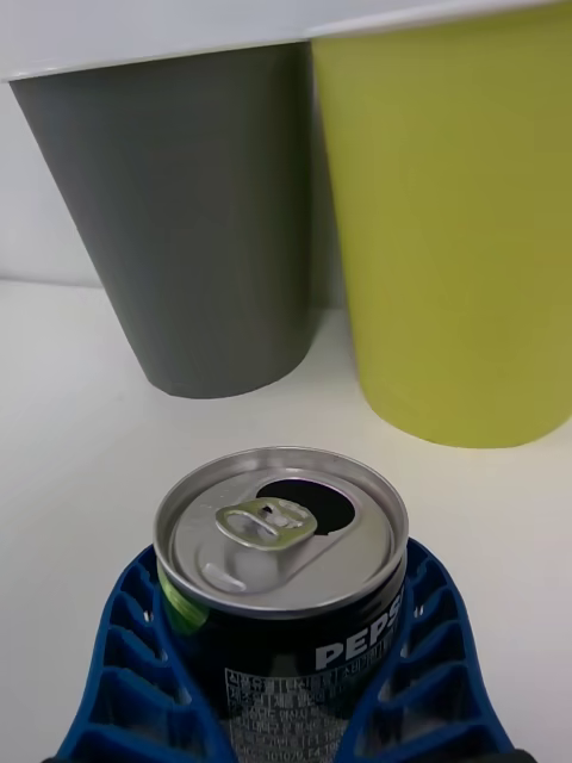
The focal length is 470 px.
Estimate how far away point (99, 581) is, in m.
0.25
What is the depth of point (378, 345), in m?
0.29
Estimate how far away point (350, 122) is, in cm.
22.0
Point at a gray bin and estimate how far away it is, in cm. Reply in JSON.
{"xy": [196, 208], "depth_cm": 28.1}
